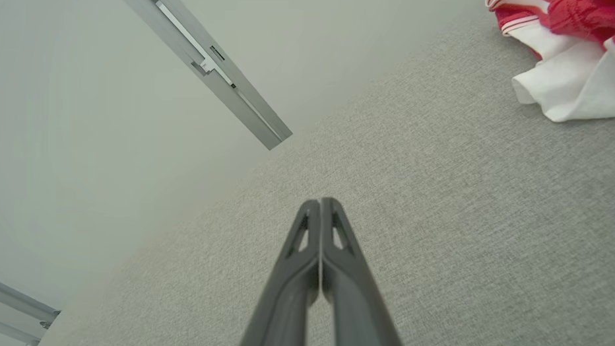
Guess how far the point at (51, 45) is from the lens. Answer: The depth is 644 millimetres.
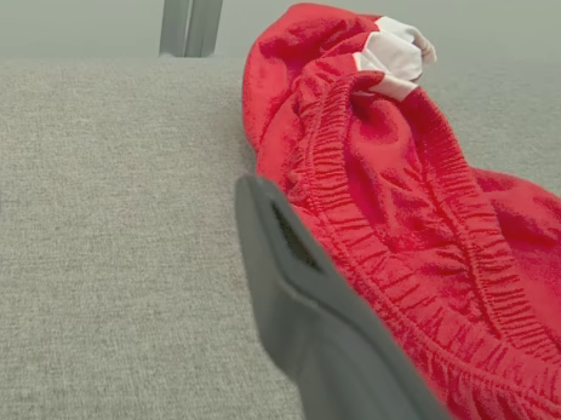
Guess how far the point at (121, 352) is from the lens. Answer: The depth is 218 millimetres.
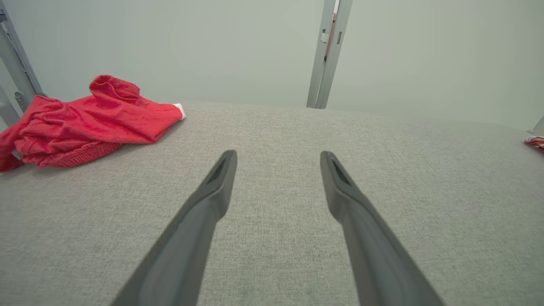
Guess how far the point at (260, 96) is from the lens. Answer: The depth is 759 millimetres.
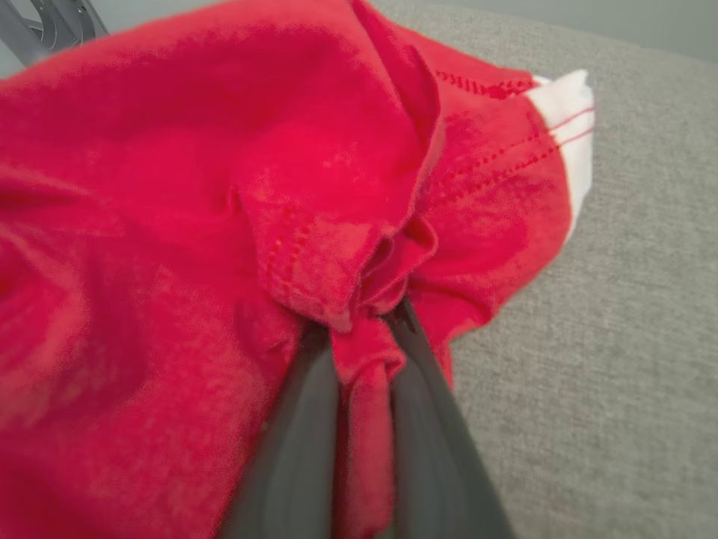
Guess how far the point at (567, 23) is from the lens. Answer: The depth is 170 millimetres.
